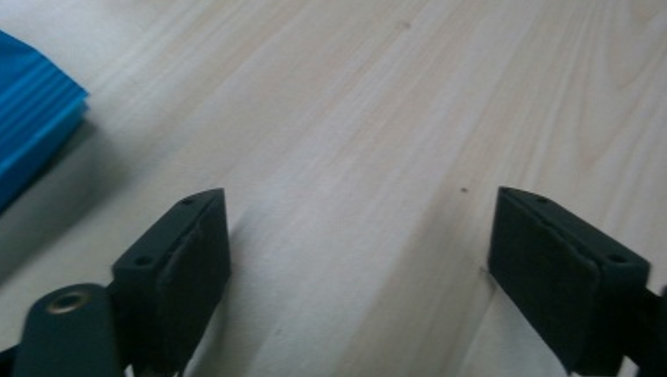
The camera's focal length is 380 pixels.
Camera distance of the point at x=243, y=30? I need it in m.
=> 0.146 metres
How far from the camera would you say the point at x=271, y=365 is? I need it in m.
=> 0.093 metres
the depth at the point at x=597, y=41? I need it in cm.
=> 15.5 centimetres
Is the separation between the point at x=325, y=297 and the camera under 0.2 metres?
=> Yes
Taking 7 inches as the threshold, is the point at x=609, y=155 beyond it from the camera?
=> No
